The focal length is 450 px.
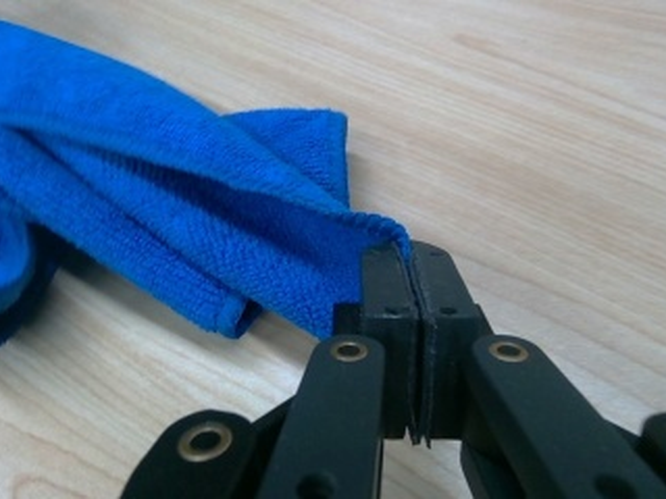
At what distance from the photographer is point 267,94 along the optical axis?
197mm

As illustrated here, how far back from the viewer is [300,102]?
0.628 ft

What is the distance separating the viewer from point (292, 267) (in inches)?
5.14

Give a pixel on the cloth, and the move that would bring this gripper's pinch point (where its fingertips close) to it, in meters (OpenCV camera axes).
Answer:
[150,208], offset (-0.076, -0.020, 0.041)

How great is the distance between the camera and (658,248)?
0.439ft

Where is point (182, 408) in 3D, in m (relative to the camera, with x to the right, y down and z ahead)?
(-0.043, 0.046, 0.133)

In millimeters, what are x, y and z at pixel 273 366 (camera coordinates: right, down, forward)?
(-17, 35, 135)

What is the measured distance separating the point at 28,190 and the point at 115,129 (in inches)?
1.40

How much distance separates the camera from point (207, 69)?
8.36 inches

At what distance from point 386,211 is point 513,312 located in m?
0.054

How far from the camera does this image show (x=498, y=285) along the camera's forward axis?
0.447 feet

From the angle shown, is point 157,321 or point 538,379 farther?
point 157,321

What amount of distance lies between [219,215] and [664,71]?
7.05 inches

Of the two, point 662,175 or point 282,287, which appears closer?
point 282,287

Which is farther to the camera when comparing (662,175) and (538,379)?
(662,175)

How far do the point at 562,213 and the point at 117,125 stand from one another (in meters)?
0.155

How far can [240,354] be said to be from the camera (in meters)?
0.139

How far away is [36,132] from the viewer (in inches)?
6.61
